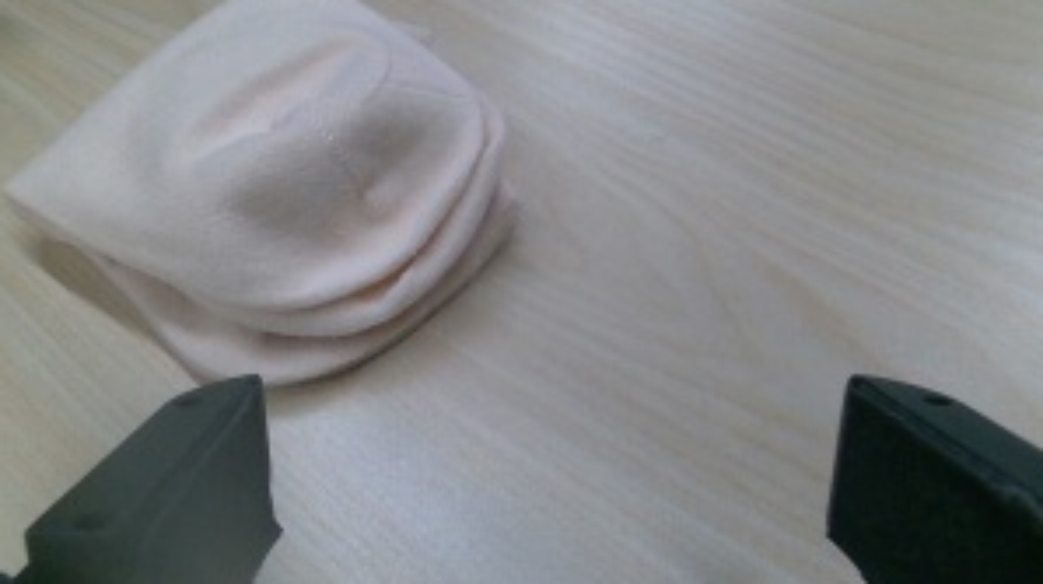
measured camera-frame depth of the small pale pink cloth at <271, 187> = 13.6 cm
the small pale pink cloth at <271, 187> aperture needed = 8.0 cm
